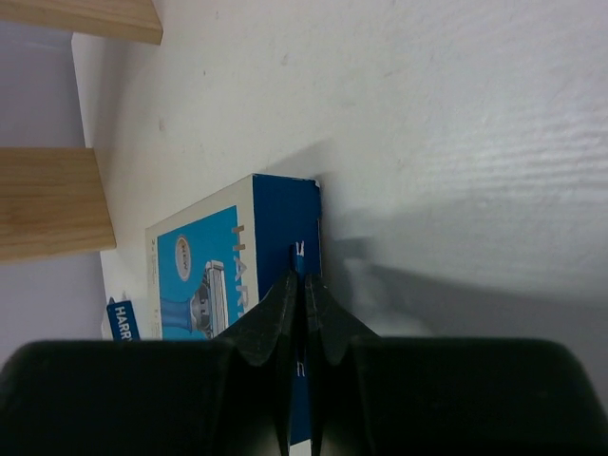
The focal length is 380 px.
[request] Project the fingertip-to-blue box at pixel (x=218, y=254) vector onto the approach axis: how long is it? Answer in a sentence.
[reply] The forward distance from the fingertips along the gripper's pointing direction to the blue box at pixel (x=218, y=254) is 1.1 inches.
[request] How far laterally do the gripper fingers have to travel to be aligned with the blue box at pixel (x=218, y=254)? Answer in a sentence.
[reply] Compared with the fingertips, the blue box at pixel (x=218, y=254) sits off to the side by 1.5 inches to the left.
